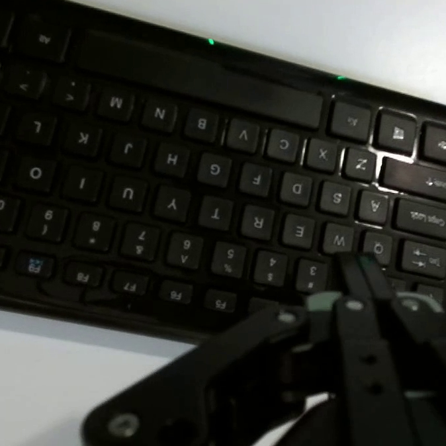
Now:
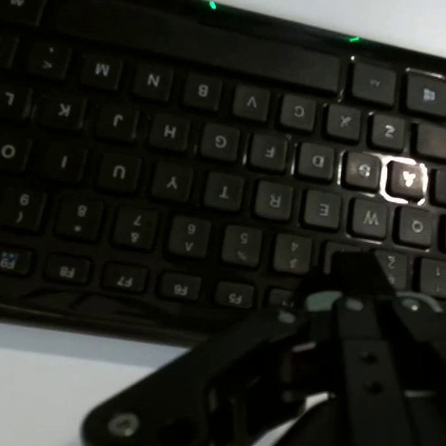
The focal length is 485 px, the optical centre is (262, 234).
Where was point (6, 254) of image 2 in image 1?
[33, 260]
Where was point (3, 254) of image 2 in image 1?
[31, 260]
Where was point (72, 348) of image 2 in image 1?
[84, 336]
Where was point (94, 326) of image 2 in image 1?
[103, 322]
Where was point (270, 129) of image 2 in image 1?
[258, 159]
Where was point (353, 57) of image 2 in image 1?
[333, 96]
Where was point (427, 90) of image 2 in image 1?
[397, 129]
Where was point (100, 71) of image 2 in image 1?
[114, 103]
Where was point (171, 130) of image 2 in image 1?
[173, 158]
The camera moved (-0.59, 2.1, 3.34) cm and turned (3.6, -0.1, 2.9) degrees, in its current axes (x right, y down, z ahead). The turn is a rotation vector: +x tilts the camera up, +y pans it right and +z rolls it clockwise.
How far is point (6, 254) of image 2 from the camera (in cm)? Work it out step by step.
Same point in image 1: (33, 260)
Lens distortion: small
Without the rotation = (33, 260) rotated by (-3.6, 0.1, -2.9) degrees = (35, 302)
Shift in y = 302 - 254 = 48 px
Pixels from centre = 302 - 234 = 68 px
Depth = (focal length · move down - pixels from centre · move ahead) / shift = (485 · 2.1 - 68 · 3.34) / 48 = (1018.5 - 227.12) / 48 = 791.38 / 48 = 16.5 cm
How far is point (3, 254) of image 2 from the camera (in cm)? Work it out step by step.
Same point in image 1: (31, 260)
Lens distortion: small
Without the rotation = (31, 260) rotated by (-3.6, 0.1, -2.9) degrees = (33, 302)
Shift in y = 302 - 254 = 48 px
Pixels from centre = 302 - 234 = 68 px
Depth = (focal length · move down - pixels from centre · move ahead) / shift = (485 · 2.1 - 68 · 3.34) / 48 = (1018.5 - 227.12) / 48 = 791.38 / 48 = 16.5 cm
